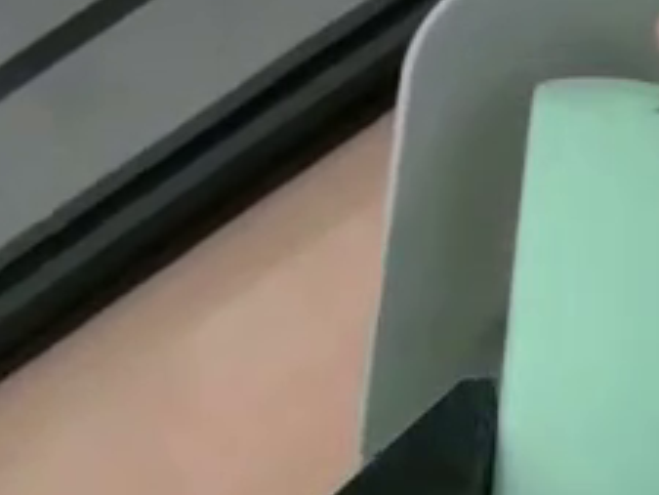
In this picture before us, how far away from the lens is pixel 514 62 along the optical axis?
0.552 feet

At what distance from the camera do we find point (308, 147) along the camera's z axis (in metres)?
0.252

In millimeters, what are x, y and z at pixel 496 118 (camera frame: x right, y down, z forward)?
(31, -24, 173)

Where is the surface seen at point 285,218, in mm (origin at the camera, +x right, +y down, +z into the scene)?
(-10, -8, 252)

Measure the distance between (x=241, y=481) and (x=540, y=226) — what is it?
130mm

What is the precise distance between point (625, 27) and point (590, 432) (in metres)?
0.099

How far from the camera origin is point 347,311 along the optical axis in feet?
0.769

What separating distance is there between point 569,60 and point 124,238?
0.414 feet

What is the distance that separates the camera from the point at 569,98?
154mm

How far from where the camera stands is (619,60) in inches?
6.61

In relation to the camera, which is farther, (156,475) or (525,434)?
(156,475)

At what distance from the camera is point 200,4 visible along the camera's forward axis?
60.43 inches

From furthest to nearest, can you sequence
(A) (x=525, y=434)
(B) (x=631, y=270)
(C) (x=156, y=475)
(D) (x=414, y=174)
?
(C) (x=156, y=475), (D) (x=414, y=174), (B) (x=631, y=270), (A) (x=525, y=434)

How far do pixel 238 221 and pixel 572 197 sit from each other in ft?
0.471

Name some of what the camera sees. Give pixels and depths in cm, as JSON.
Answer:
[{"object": "mint-green stapler", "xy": [631, 402], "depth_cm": 8.9}]

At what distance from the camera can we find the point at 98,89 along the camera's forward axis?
1.538m

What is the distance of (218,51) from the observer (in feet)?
4.853

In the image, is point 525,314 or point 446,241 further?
point 446,241
